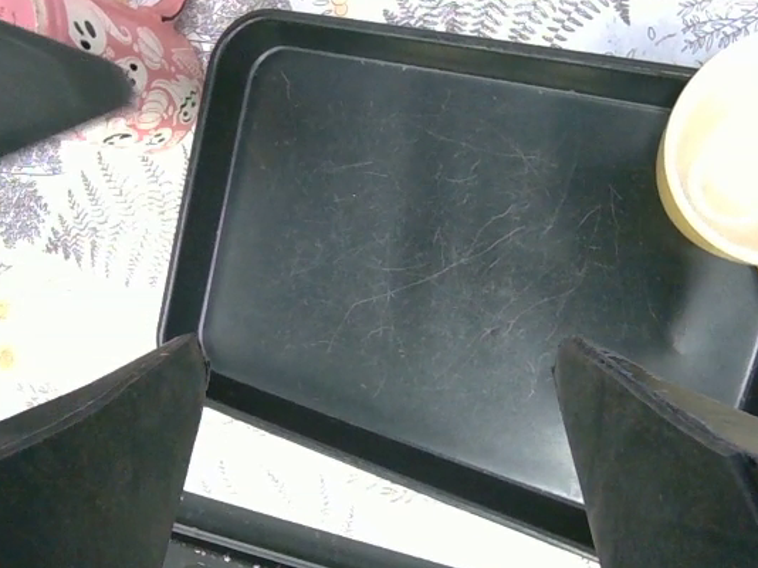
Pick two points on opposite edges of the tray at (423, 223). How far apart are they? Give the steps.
True size ≈ 23.8 cm
Edge pixels: (454, 501), (538, 49)
Size in the image = √((538 - 454)² + (501 - 49)²) = 460 px
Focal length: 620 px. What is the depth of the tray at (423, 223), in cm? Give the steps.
Distance = focal length × true size / size in the image = 620 × 23.8 / 460 = 32.1 cm
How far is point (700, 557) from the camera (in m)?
0.081
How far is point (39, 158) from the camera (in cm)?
44.9
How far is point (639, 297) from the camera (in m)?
0.314
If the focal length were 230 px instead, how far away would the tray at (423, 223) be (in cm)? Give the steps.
Distance = focal length × true size / size in the image = 230 × 23.8 / 460 = 11.9 cm
